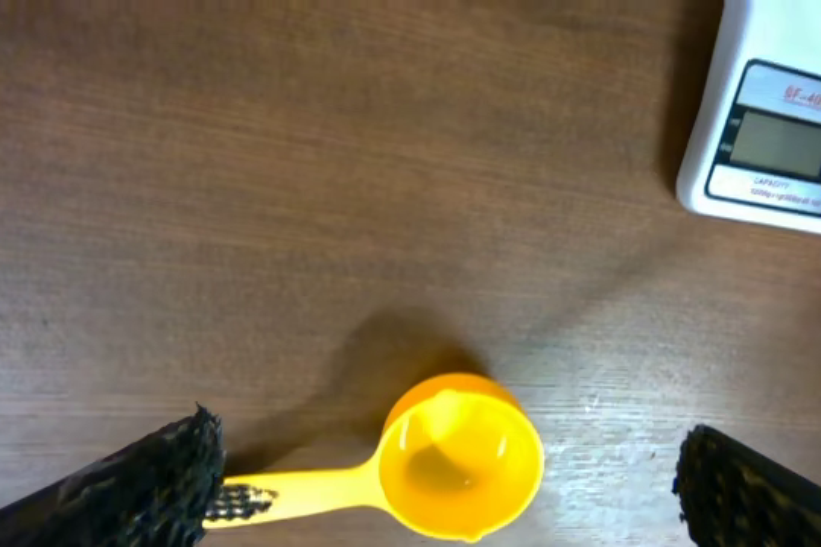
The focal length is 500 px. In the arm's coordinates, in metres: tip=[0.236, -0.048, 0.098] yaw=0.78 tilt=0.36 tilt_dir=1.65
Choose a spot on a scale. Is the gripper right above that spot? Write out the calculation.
Scale: at (800, 152)
Spot straight below the gripper: (392, 308)
Error right in the picture ≈ 0.174 m
Error up in the picture ≈ 0.065 m
Picture right, in the arm's axes = (cos(yaw), sin(yaw)) = (cos(0.78), sin(0.78)) = (0.711, 0.703)
Picture up, in the arm's axes = (-sin(yaw), cos(yaw)) = (-0.703, 0.711)
Move = error right * picture right + error up * picture up = 0.174 * (0.711, 0.703) + 0.065 * (-0.703, 0.711) = (0.078, 0.169) m
Goal = tip + move = (0.236, -0.048) + (0.078, 0.169) = (0.314, 0.121) m
Length of the move = sqrt(0.078^2 + 0.169^2) = 0.186 m
Lined up (within 0.02 m)? 0.186 >= 0.02, so no
